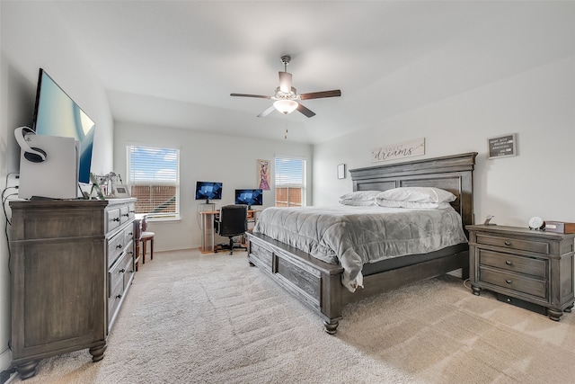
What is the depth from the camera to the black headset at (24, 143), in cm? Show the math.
Opposite edges: (20, 126), (38, 161)
Actual span parallel to the image plane: about 25.1 cm
Apparent span = sqrt((38 - 20)^2 + (161 - 126)^2) = 39 px
Focal length: about 230 px
Depth = focal length * actual span / apparent span = 230 * 25.1 / 39 = 148.0 cm
